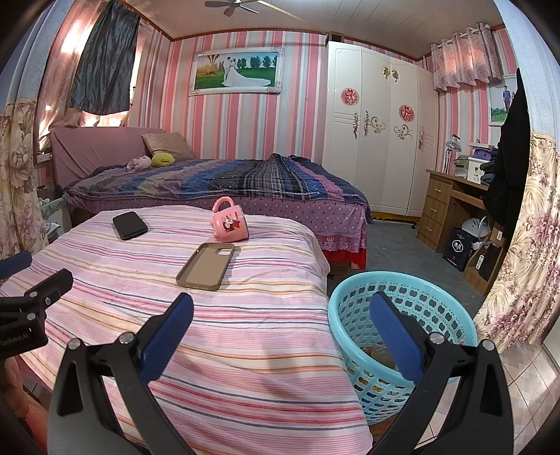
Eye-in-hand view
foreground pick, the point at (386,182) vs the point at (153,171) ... The point at (153,171).
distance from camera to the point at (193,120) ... 8.7 feet.
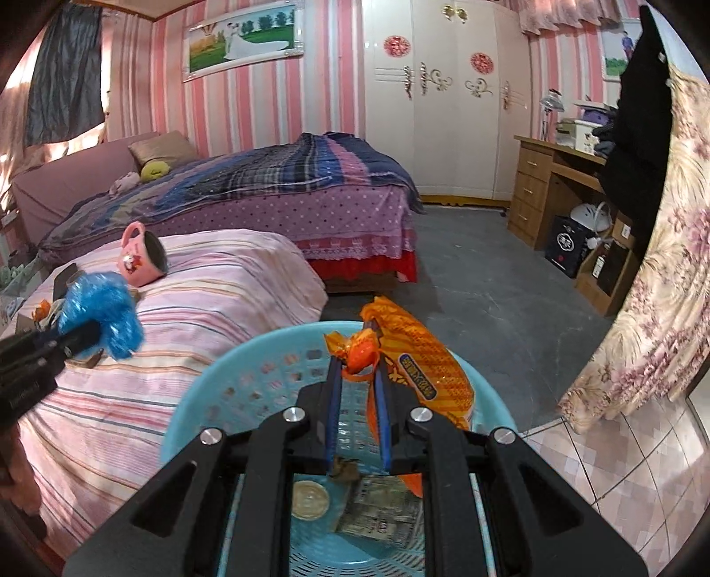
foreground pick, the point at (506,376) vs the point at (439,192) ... The point at (506,376).
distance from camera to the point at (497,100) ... 5.6 feet.
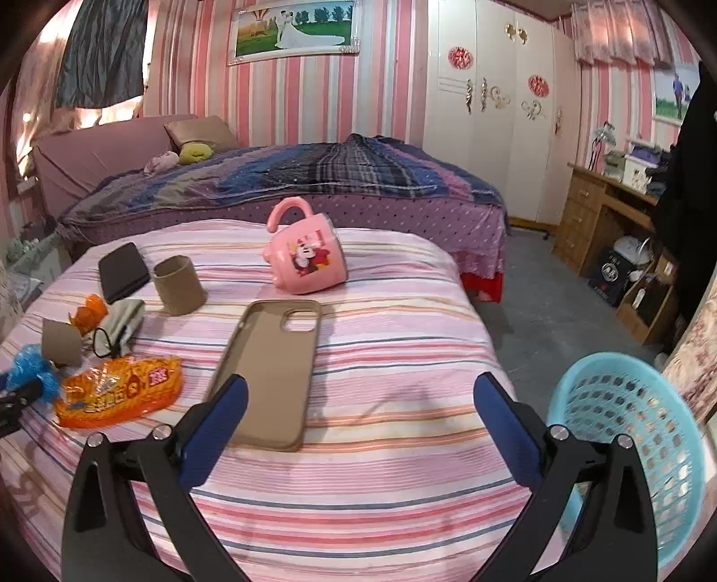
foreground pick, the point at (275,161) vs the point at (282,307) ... The point at (282,307).
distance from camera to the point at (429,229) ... 2.7 feet.
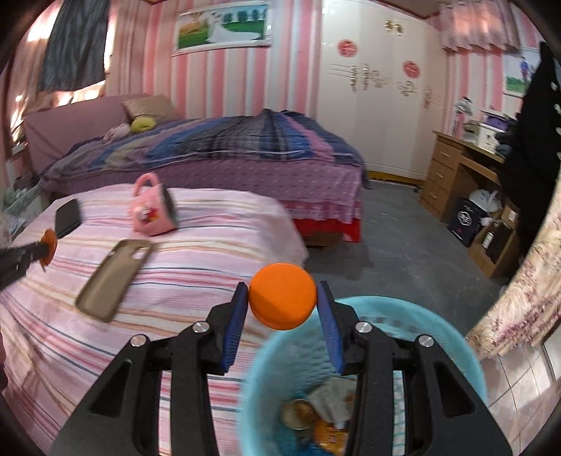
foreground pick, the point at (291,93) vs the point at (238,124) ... The point at (238,124).
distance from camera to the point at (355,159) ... 2.7 feet.
